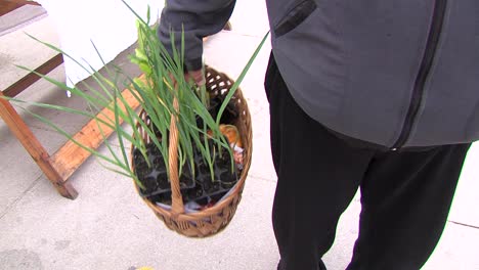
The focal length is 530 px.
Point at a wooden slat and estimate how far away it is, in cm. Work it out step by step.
Pixel: (87, 139)
Endpoints: (57, 171), (142, 76)
Size in the image = sqrt((142 - 57)^2 + (171 - 76)^2) = 127 px
Real size ≈ 48.4 cm
Distance = focal length * real size / size in the image = 530 * 48.4 / 127 = 202.0 cm
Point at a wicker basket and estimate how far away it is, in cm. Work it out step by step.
Pixel: (232, 199)
Endpoints: (189, 236), (230, 79)
Size in the image = sqrt((230 - 189)^2 + (236 - 79)^2) = 162 px
Real size ≈ 37.7 cm
Distance = focal length * real size / size in the image = 530 * 37.7 / 162 = 123.3 cm
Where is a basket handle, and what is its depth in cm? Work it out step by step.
Pixel: (174, 162)
Endpoints: (175, 83), (176, 215)
Size in the image = sqrt((176 - 175)^2 + (215 - 83)^2) = 132 px
Real size ≈ 28.5 cm
Distance = focal length * real size / size in the image = 530 * 28.5 / 132 = 114.4 cm
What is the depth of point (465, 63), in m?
0.917
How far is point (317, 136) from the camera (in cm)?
112.5
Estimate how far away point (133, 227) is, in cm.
186.9
